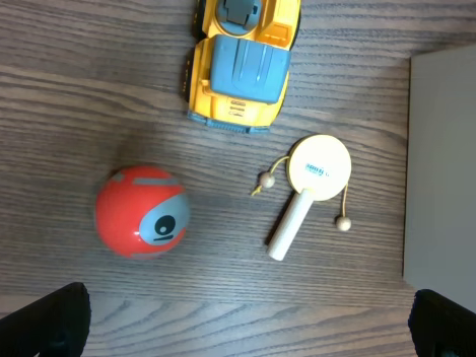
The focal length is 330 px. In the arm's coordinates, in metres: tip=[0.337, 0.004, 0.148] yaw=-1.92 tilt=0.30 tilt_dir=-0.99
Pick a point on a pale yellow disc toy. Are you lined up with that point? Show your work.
Pale yellow disc toy: at (319, 165)
Going straight down, the gripper lands at: (212, 184)
Gap right in the picture ~ 0.079 m
Gap up in the picture ~ 0.014 m
Picture right, in the arm's axes = (cos(yaw), sin(yaw)) = (cos(-1.92), sin(-1.92)) = (-0.342, -0.940)
Picture up, in the arm's axes = (-sin(yaw), cos(yaw)) = (0.940, -0.342)
Move = gap right * picture right + gap up * picture up = 0.079 * (-0.342, -0.940) + 0.014 * (0.940, -0.342) = (-0.014, -0.079) m
Target = tip + move = (0.337, 0.004) + (-0.014, -0.079) = (0.323, -0.075) m
Distance to move = sqrt((-0.014)**2 + (-0.079)**2) = 0.080 m
Lined up (within 0.02 m)? 0.080 >= 0.02, so no
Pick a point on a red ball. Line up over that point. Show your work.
Red ball: at (141, 206)
Going straight down, the gripper lands at: (212, 184)
Gap right in the picture ~ -0.043 m
Gap up in the picture ~ 0.000 m
Picture right, in the arm's axes = (cos(yaw), sin(yaw)) = (cos(-1.92), sin(-1.92)) = (-0.342, -0.940)
Picture up, in the arm's axes = (-sin(yaw), cos(yaw)) = (0.940, -0.342)
Move = gap right * picture right + gap up * picture up = -0.043 * (-0.342, -0.940) + 0.000 * (0.940, -0.342) = (0.015, 0.040) m
Target = tip + move = (0.337, 0.004) + (0.015, 0.040) = (0.352, 0.044) m
Distance to move = sqrt(0.015**2 + 0.040**2) = 0.043 m
Lined up to begin with (within 0.02 m)? 0.043 >= 0.02, so no
